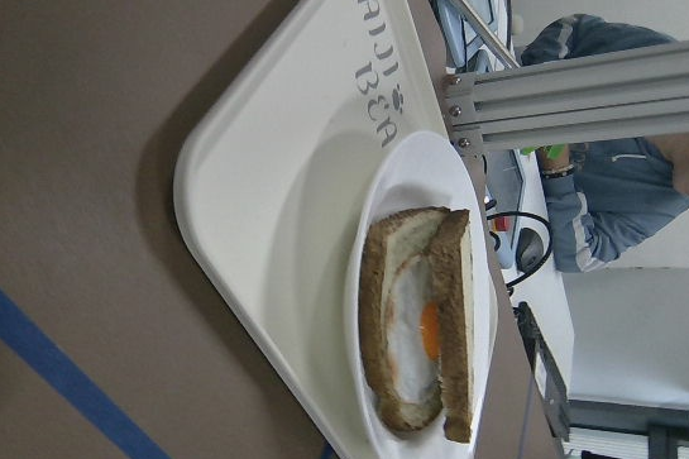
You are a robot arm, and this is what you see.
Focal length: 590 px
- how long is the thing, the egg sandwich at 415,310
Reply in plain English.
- The physical length of the egg sandwich at 415,310 comes to roughly 13.2 cm.
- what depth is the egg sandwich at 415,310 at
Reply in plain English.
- Relative to the camera, the egg sandwich at 415,310 sits at a depth of 34.6 cm.
